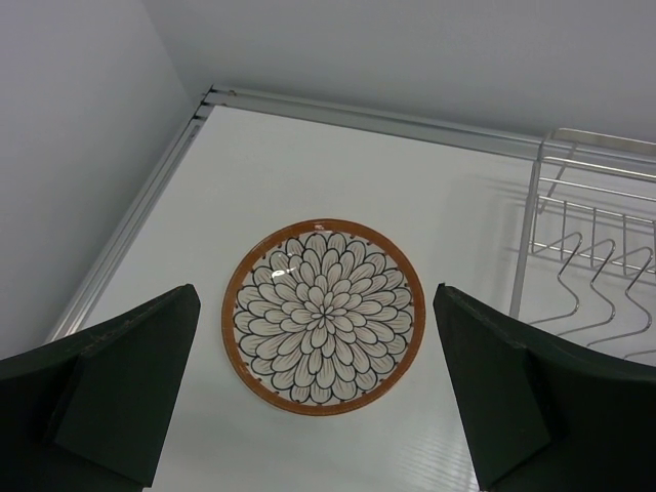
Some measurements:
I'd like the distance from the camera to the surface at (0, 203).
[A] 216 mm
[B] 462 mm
[B]
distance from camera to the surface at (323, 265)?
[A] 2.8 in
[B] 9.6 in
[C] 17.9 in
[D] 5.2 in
[C]
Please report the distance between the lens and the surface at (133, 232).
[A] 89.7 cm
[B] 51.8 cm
[B]
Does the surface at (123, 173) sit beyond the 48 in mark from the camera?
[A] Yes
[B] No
[B]
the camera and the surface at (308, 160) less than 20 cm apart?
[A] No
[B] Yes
[A]
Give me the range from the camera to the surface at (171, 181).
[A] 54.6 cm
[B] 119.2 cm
[A]
